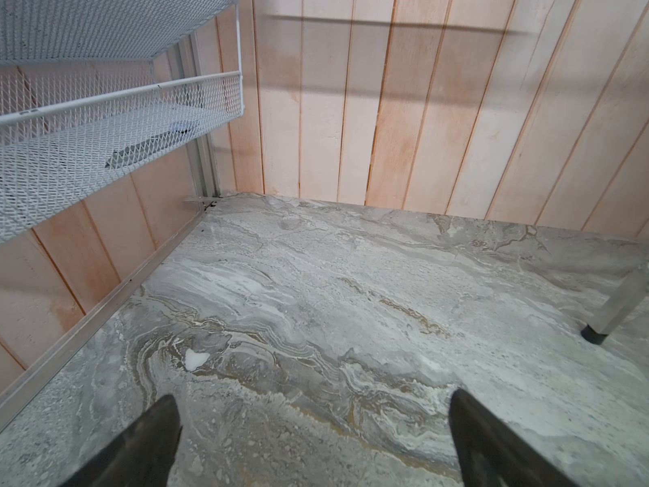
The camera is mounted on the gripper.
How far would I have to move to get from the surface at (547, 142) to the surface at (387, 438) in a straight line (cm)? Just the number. 43.8
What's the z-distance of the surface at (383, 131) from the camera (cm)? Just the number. 43.0
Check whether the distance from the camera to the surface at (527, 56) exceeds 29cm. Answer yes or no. Yes
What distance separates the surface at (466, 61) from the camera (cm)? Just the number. 37.7
